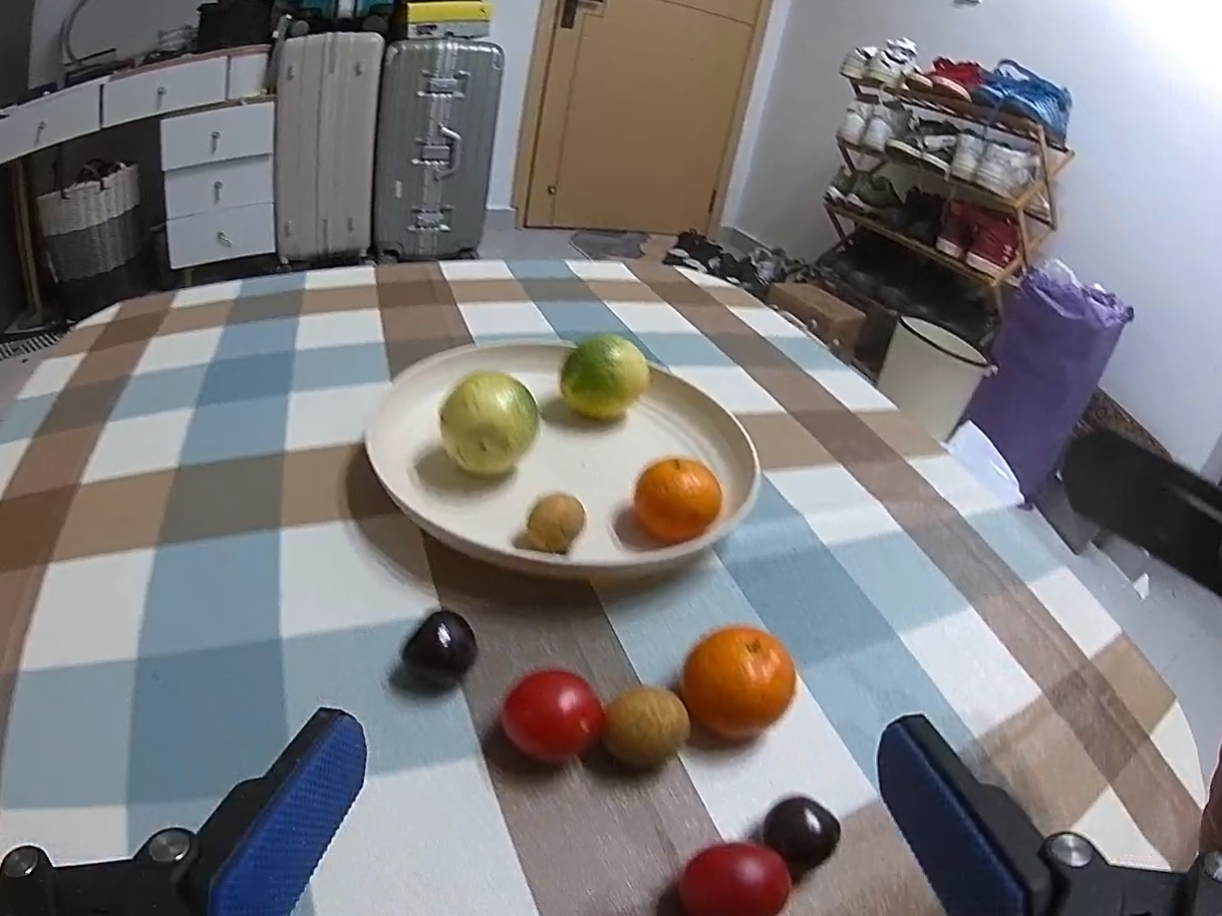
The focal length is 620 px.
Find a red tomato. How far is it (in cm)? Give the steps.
Location: (551, 715)
Edge pixels: (518, 681), (585, 748)
Apparent size = √((585 - 518)² + (748 - 681)²) = 95 px
Physical size ≈ 3.0 cm
Depth = focal length × physical size / apparent size = 620 × 3.0 / 95 = 19.6 cm
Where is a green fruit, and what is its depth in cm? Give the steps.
Location: (490, 412)
Edge pixels: (455, 462), (520, 383)
Apparent size = √((520 - 455)² + (462 - 383)²) = 102 px
Physical size ≈ 4.8 cm
Depth = focal length × physical size / apparent size = 620 × 4.8 / 102 = 29.2 cm
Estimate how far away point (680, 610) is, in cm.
26.4
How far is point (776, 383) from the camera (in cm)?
46.1
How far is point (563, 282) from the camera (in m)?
0.55
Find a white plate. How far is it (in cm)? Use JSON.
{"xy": [596, 462], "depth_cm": 32.7}
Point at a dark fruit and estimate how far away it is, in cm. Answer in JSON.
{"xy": [797, 829], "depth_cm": 17.2}
